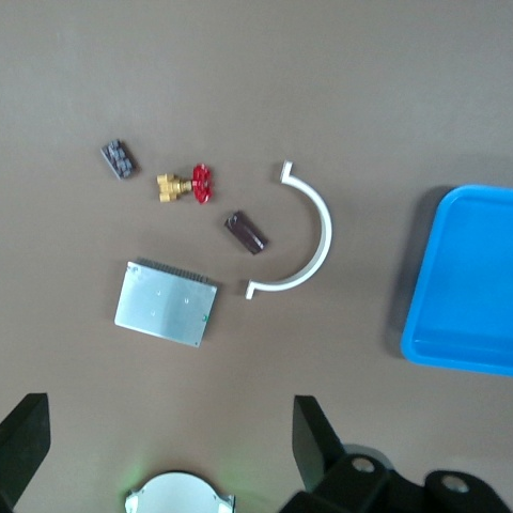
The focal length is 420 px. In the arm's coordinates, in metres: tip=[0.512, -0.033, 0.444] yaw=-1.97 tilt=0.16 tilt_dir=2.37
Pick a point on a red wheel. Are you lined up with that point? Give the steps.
Red wheel: pixel (201, 182)
Spot straight below the gripper: (207, 231)
Error right in the picture ≈ -0.006 m
Error up in the picture ≈ 0.073 m
Picture right, in the arm's axes = (cos(yaw), sin(yaw)) = (cos(-1.97), sin(-1.97)) = (-0.389, -0.921)
Picture up, in the arm's axes = (-sin(yaw), cos(yaw)) = (0.921, -0.389)
Move = error right × picture right + error up × picture up = -0.006 × (-0.389, -0.921) + 0.073 × (0.921, -0.389) = (0.070, -0.023) m
Target = tip + move = (0.512, -0.033) + (0.070, -0.023) = (0.582, -0.056) m
Distance to move = √(0.070² + (-0.023)²) = 0.074 m
Lined up (within 0.02 m)? 0.074 ≥ 0.02, so no
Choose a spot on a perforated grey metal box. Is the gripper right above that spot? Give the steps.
Perforated grey metal box: pixel (166, 301)
Spot straight below the gripper: (207, 231)
Error right in the picture ≈ -0.060 m
Error up in the picture ≈ -0.096 m
Picture right, in the arm's axes = (cos(yaw), sin(yaw)) = (cos(-1.97), sin(-1.97)) = (-0.389, -0.921)
Picture up, in the arm's axes = (-sin(yaw), cos(yaw)) = (0.921, -0.389)
Move = error right × picture right + error up × picture up = -0.060 × (-0.389, -0.921) + (-0.096) × (0.921, -0.389) = (-0.065, 0.093) m
Target = tip + move = (0.512, -0.033) + (-0.065, 0.093) = (0.447, 0.060) m
Distance to move = √((-0.065)² + 0.093²) = 0.113 m
Lined up (within 0.02 m)? 0.113 ≥ 0.02, so no
